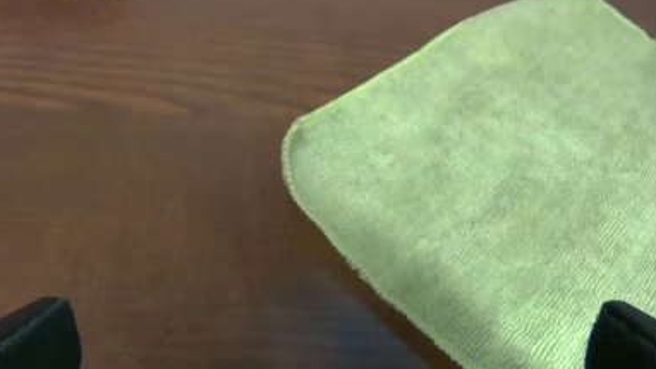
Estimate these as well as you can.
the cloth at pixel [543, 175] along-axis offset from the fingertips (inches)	7.6
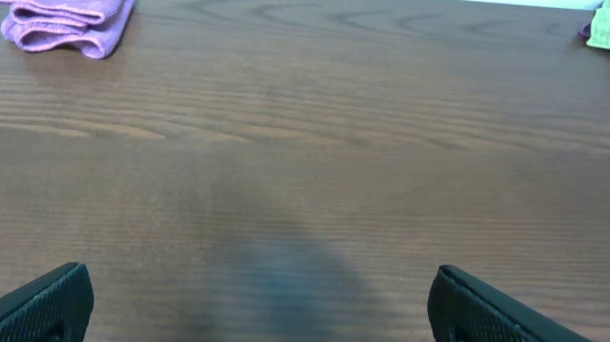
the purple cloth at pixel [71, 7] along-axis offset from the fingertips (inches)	12.7
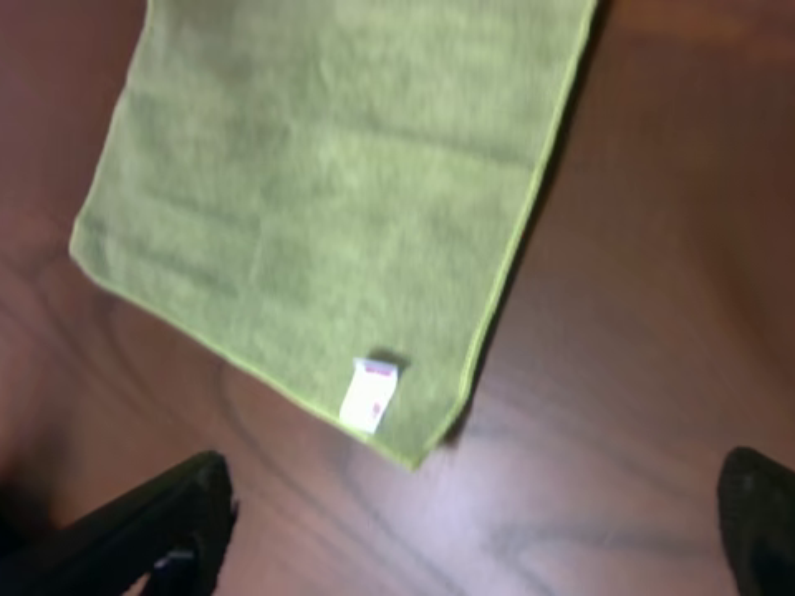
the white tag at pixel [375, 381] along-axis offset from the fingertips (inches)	5.8
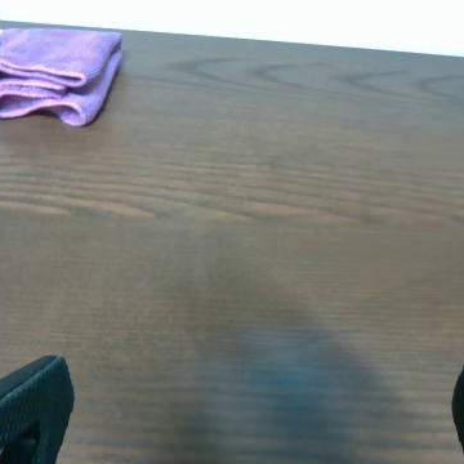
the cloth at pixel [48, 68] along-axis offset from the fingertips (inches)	12.6
